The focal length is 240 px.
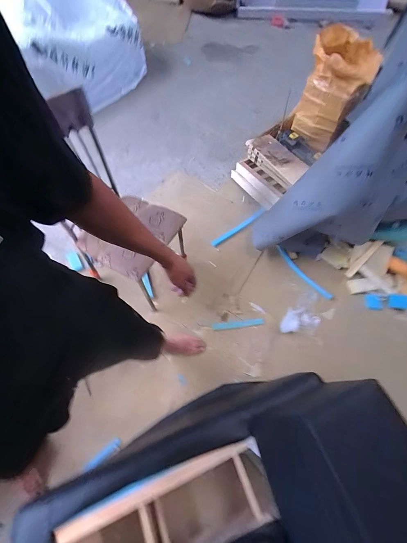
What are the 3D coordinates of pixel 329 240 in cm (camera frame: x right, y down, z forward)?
(72.7, -18.1, 141.3)

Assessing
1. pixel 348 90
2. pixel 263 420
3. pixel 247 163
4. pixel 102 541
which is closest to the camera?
pixel 263 420

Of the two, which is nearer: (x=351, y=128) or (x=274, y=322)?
(x=351, y=128)

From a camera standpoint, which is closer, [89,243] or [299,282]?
[89,243]

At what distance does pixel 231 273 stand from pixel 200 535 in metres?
1.110

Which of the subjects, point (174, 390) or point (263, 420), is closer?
point (263, 420)

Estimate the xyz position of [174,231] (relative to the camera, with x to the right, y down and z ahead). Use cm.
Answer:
(-13.5, -18.7, 114.5)

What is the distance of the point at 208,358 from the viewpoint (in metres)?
1.220

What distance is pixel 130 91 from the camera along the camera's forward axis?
2.283 metres

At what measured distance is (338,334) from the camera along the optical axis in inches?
50.46

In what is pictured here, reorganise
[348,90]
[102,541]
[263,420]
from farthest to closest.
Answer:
[348,90] → [102,541] → [263,420]

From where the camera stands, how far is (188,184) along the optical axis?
177.5 cm

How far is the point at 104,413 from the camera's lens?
1.089 m

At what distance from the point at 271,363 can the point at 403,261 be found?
0.951 meters

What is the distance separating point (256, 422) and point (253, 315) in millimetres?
602

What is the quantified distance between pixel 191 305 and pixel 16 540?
3.229 ft

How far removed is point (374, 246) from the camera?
145.6 cm

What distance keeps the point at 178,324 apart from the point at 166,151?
143.2 centimetres

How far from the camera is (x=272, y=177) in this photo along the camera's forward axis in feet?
5.114

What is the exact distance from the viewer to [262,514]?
75.1 cm

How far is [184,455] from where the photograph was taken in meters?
0.780

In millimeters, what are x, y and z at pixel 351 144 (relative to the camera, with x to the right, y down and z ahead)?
(608, -524, 1008)

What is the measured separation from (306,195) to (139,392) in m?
1.227
